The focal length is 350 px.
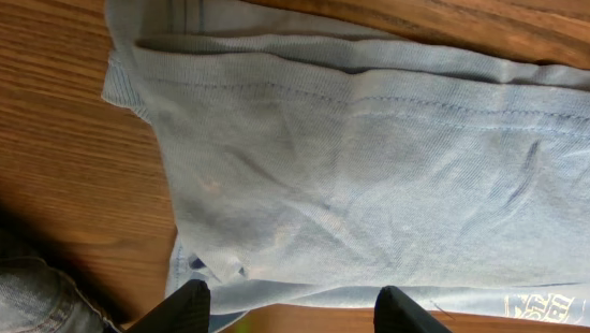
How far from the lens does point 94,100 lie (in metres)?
0.14

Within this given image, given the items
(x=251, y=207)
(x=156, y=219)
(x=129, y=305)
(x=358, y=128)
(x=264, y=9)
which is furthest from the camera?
(x=129, y=305)

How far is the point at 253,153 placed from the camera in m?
0.14

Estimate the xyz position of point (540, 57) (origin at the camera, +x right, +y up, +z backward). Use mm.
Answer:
(85, 38, -121)

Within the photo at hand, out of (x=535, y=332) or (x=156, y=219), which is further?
(x=535, y=332)

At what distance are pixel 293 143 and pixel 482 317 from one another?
220 mm

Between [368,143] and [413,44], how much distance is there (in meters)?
0.04

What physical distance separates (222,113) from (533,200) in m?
0.14

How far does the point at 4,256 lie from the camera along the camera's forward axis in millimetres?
174

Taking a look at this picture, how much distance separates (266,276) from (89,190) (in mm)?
102

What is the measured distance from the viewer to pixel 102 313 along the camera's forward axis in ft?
0.74

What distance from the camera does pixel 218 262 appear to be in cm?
18.8

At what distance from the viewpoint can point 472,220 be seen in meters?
0.17

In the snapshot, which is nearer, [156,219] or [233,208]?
[233,208]

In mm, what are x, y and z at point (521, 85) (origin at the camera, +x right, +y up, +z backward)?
(83, 30, -127)

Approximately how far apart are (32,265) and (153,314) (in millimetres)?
158

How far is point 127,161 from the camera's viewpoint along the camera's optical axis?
0.16m

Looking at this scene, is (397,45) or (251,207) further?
(251,207)

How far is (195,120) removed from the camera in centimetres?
13.3

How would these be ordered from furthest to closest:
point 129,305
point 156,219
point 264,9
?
point 129,305 → point 156,219 → point 264,9

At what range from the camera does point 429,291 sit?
22.5 centimetres

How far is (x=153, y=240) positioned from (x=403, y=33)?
0.17 meters

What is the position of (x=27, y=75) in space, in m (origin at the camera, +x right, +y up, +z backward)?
(-0.100, 0.034, -0.129)
